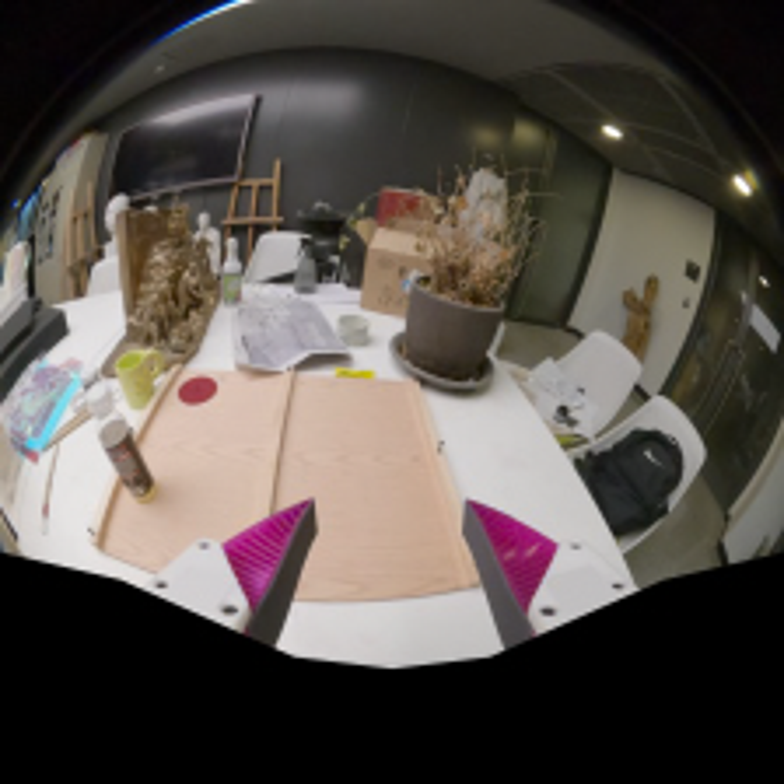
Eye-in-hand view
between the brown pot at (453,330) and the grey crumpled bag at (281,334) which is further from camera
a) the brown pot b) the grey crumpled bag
b) the grey crumpled bag
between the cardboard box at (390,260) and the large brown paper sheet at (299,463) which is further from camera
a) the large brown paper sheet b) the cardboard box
b) the cardboard box
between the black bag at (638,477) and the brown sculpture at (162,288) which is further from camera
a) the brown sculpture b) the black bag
b) the black bag
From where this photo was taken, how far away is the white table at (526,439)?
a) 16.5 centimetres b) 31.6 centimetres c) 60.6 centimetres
c) 60.6 centimetres
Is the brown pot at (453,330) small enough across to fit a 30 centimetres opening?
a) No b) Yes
b) Yes
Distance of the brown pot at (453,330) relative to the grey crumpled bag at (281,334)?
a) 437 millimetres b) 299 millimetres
a) 437 millimetres
